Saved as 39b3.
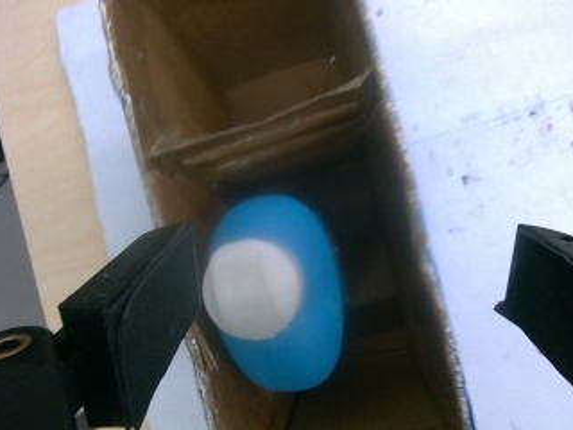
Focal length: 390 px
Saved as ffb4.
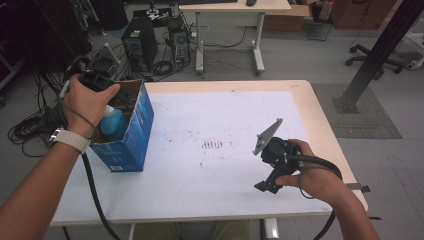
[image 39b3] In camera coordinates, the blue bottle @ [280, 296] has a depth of 124 mm.
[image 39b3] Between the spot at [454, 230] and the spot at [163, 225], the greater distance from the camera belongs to the spot at [454, 230].
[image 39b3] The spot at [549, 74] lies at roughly 296 mm from the camera.
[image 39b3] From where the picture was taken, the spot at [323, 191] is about 317 mm away.
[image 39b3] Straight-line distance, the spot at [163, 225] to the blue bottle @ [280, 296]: 64 mm.
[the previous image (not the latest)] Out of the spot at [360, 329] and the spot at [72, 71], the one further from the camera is the spot at [72, 71].
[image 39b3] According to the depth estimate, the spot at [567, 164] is 291 mm from the camera.
